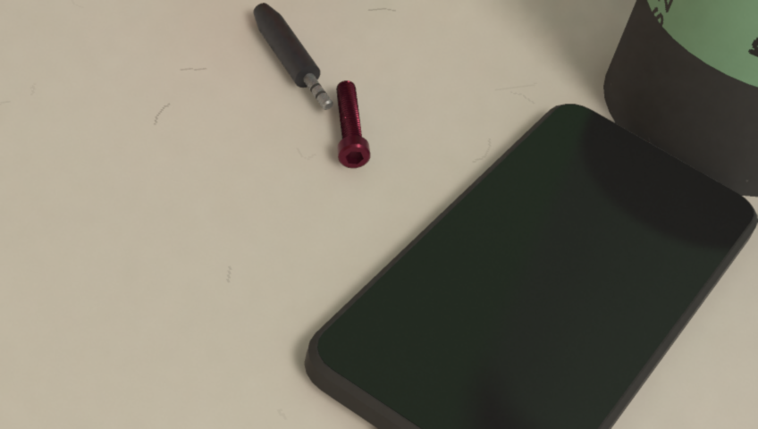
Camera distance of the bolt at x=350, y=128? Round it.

Roughly 42 centimeters.

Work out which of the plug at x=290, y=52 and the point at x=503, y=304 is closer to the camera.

The point at x=503, y=304.

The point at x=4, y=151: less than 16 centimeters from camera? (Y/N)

N.

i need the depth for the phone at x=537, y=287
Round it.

Roughly 39 centimeters.

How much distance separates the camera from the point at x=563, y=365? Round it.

Roughly 37 centimeters.

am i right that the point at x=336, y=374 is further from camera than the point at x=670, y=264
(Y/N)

N.

